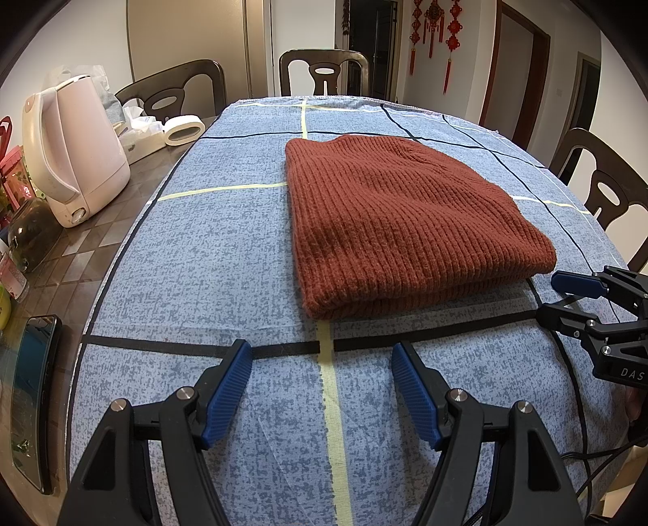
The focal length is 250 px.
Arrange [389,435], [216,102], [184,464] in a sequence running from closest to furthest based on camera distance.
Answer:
[184,464] < [389,435] < [216,102]

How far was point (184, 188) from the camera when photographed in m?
0.22

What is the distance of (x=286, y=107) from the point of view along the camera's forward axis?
0.40 meters

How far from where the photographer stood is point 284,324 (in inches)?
5.07

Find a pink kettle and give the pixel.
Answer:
(73, 154)

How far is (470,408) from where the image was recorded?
0.06 m

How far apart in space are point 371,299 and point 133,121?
510 millimetres

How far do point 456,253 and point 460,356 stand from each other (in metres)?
0.06

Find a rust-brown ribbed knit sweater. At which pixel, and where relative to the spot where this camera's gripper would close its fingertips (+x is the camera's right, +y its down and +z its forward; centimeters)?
(405, 219), offset (4.6, -6.7, -0.5)

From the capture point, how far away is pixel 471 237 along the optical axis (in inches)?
4.74

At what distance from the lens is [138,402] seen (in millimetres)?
92

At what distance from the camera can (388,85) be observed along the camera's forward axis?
259.8 cm

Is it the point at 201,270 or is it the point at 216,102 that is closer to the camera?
the point at 201,270

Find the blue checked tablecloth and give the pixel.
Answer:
(227,251)

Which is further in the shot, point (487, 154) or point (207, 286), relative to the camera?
point (487, 154)

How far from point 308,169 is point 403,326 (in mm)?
122

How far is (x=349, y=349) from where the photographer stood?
12.2 centimetres

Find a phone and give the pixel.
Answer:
[33, 397]

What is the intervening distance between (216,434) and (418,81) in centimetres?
344.2

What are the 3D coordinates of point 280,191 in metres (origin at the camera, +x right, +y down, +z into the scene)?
(-0.036, -0.076, 0.208)

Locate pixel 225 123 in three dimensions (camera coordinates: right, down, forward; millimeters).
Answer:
(-165, -268, 348)
